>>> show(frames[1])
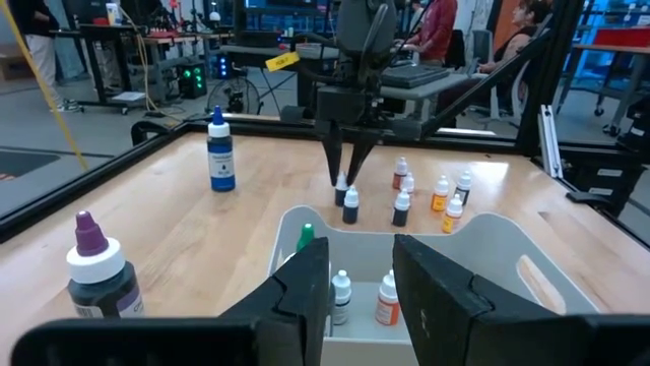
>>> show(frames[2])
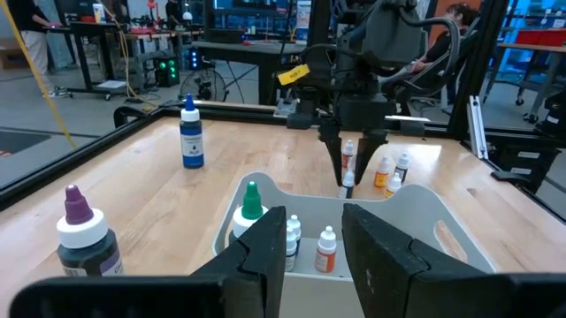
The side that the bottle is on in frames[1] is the left.
